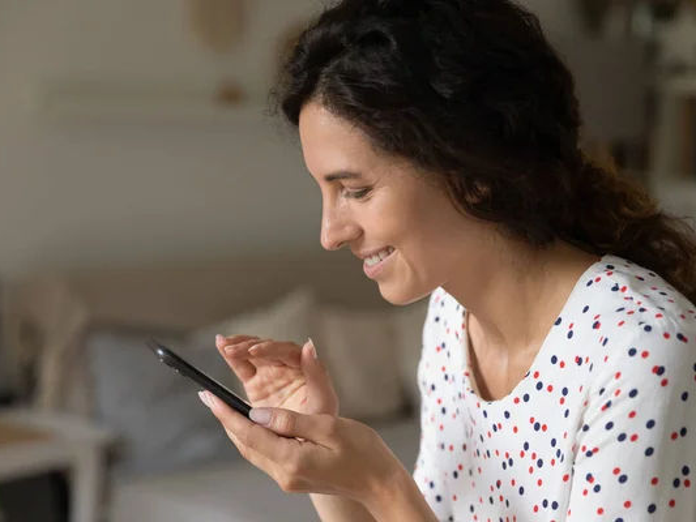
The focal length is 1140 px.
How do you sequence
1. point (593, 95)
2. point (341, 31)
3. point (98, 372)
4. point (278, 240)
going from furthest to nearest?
point (593, 95) → point (278, 240) → point (98, 372) → point (341, 31)

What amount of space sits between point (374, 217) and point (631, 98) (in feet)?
12.3

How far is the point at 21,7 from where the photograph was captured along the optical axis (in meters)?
2.89

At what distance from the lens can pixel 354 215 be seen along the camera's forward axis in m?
1.05

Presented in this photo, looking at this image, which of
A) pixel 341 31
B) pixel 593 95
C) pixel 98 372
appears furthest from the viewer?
pixel 593 95

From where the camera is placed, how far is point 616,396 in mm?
939

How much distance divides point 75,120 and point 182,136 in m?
0.35

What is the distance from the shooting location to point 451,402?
4.10 feet

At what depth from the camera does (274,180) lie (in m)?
3.53

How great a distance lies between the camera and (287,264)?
3472 mm

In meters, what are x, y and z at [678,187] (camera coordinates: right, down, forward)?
(1.29, -0.29, 4.47)

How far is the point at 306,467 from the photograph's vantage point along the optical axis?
3.27ft

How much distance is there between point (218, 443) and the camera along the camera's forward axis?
287 centimetres

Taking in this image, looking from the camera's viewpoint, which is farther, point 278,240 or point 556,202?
point 278,240

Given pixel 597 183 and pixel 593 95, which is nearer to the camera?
pixel 597 183

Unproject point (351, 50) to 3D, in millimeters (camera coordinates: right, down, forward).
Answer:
(3, -188, 1019)

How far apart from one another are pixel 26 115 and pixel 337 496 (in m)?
2.05

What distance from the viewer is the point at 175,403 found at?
280 cm

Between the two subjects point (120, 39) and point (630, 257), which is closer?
point (630, 257)

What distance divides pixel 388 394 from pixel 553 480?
2200 mm

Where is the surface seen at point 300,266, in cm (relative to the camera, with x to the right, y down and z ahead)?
(-14, 2, 352)

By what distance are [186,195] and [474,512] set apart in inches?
87.1

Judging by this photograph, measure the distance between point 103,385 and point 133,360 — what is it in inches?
3.7
